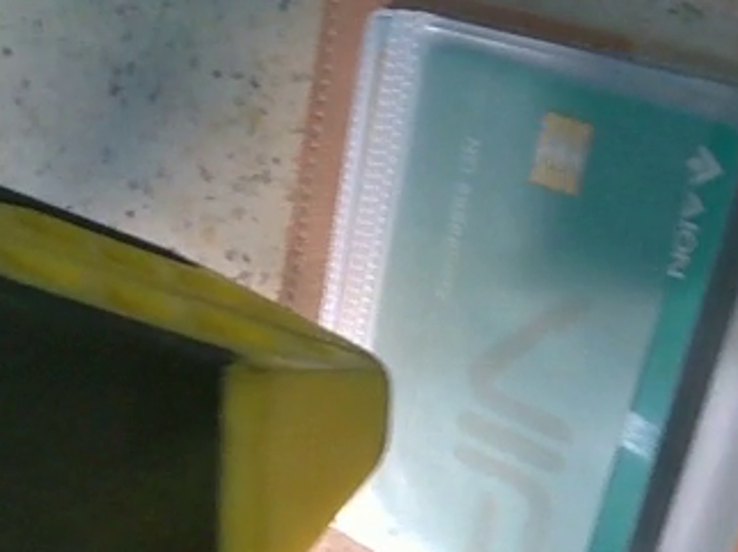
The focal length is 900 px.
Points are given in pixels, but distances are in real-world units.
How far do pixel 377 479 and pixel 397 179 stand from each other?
0.187 ft

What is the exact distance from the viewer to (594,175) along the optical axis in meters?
0.130

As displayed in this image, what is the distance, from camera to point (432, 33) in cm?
14.5

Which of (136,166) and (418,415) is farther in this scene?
(136,166)

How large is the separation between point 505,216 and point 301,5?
64 millimetres

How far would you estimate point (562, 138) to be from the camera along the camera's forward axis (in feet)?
0.433

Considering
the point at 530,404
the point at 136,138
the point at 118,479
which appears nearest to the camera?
the point at 118,479

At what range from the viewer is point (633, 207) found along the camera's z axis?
5.01 inches

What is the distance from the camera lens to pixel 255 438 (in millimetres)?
103

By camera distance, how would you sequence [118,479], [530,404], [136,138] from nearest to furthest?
[118,479], [530,404], [136,138]

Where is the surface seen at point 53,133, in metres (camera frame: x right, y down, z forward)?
(-0.072, -0.033, 0.224)

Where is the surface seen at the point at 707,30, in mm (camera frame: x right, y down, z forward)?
(51, -37, 130)

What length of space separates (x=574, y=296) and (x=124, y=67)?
0.120m

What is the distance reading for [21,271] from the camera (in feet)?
0.340

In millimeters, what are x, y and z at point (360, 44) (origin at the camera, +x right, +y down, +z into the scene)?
(-1, -42, 168)

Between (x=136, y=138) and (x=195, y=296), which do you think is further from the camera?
(x=136, y=138)

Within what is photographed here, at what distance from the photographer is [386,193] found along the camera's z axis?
6.05 inches

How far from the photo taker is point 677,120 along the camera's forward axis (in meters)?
0.122

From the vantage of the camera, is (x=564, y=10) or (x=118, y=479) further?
(x=564, y=10)

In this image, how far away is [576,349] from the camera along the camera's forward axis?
0.445 ft

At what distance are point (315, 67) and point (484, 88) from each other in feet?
0.155

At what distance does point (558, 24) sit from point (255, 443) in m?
0.084

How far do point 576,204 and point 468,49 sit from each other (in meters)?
0.030
